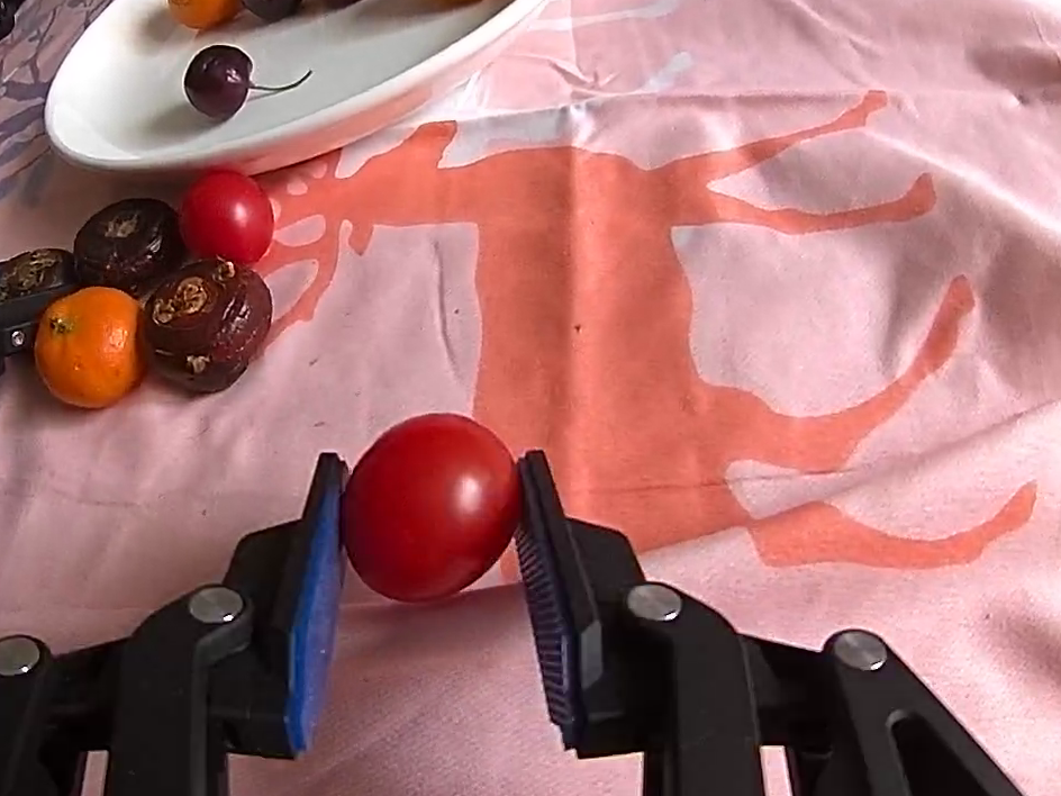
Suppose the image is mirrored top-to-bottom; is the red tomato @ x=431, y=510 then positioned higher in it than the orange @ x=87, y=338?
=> yes
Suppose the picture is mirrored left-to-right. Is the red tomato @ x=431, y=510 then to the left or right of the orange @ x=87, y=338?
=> left
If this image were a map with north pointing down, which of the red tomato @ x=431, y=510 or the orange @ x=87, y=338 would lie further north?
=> the red tomato
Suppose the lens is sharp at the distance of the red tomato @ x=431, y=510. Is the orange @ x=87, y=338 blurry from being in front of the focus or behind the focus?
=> behind the focus
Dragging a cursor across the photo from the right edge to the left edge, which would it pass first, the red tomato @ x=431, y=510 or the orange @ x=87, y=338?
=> the red tomato
